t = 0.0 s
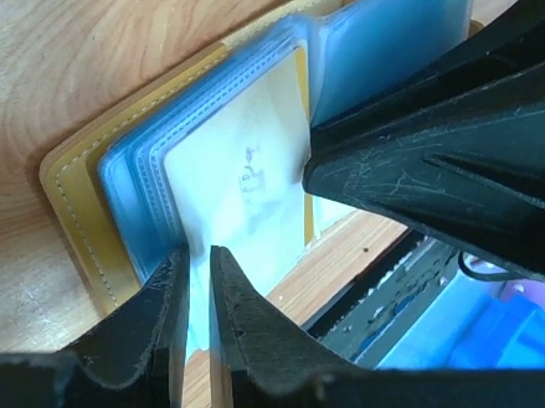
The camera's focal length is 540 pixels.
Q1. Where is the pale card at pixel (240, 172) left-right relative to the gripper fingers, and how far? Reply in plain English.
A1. 0.012m right, roughly.

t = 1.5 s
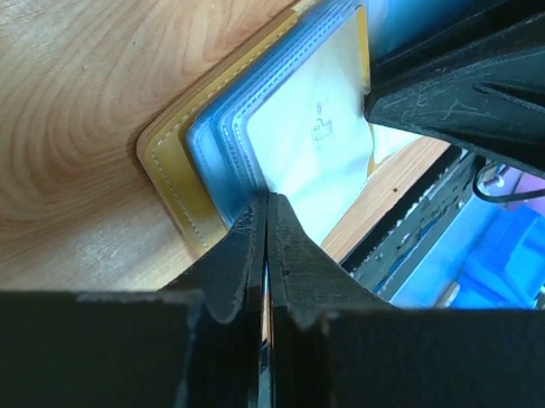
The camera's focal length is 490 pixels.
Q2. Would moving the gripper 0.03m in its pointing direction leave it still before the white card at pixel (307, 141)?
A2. No.

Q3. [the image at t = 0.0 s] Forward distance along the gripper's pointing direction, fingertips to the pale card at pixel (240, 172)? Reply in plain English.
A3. Roughly 0.017m.

